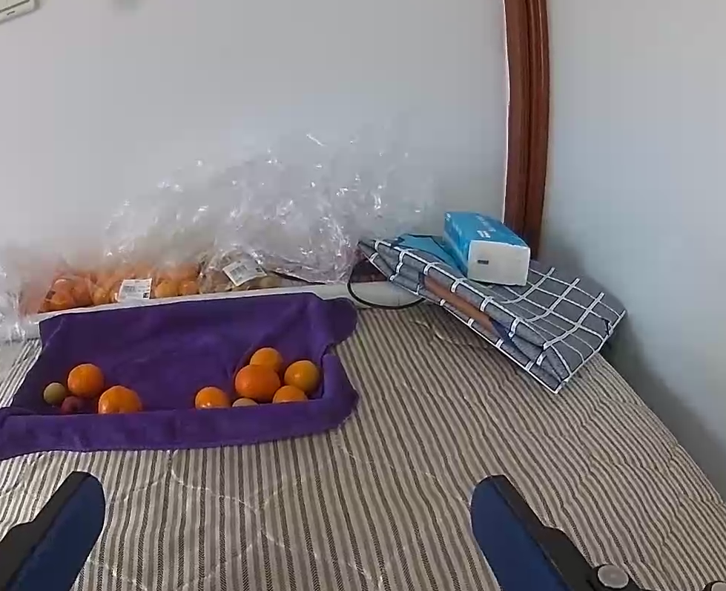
Q1. Work out which of the checked folded cloth at <507, 304> and the spot at pixel <263, 286> is closer to the camera. Answer in JSON.
A1. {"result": "checked folded cloth at <507, 304>"}

Q2. In three-dimensional space, how far apart are the spot at pixel <263, 286> and the blue tissue pack at <487, 246>, in centimetres? Answer in JSON.
A2. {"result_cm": 30.1}

Q3. Kindly provide the distance between the spot at pixel <7, 12> and the checked folded cloth at <507, 304>. Use centimetres. Answer in JSON.
A3. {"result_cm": 82.5}

Q4. For this image, determine the depth of the blue tissue pack at <487, 246>. Use centimetres. Answer in JSON.
A4. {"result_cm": 57.6}

